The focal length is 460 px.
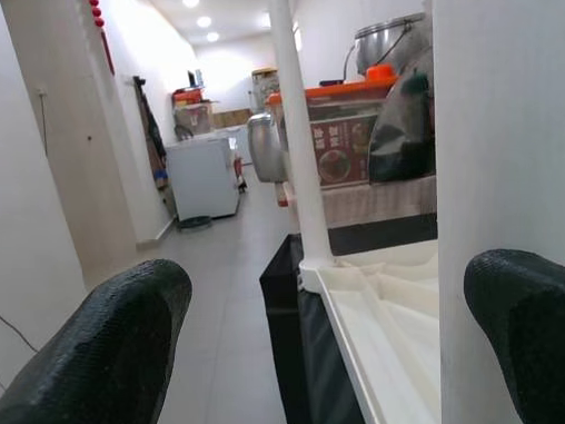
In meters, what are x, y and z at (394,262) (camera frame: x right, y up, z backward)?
(0.154, -0.068, -0.610)

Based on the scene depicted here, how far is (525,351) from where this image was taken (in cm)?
7.5

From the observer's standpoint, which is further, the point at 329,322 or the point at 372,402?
the point at 329,322

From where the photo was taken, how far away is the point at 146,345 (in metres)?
0.078

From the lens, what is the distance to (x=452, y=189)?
0.106m

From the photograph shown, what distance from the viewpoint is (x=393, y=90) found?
4.062 ft

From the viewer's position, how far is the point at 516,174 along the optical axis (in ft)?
0.308

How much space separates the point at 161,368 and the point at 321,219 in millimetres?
528

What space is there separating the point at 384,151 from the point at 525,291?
47.26 inches

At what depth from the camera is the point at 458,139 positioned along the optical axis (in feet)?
0.333

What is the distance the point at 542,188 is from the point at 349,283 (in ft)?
1.571

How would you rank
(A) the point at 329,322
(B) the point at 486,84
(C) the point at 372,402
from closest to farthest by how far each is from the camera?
(B) the point at 486,84, (C) the point at 372,402, (A) the point at 329,322

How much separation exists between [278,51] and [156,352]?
1.695 feet

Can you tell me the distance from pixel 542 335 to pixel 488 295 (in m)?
0.016

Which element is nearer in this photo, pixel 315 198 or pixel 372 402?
pixel 372 402

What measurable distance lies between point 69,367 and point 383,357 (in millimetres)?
361

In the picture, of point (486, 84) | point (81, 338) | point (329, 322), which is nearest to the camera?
point (81, 338)

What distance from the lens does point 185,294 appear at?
101mm

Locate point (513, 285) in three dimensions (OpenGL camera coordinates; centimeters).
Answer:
(4.2, -1.3, -8.0)

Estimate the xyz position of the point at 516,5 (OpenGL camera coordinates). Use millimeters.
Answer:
(47, 42, -89)

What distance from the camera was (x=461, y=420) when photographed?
0.114 meters

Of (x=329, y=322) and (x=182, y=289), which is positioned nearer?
(x=182, y=289)

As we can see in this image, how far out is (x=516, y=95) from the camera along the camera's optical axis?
9.1 cm
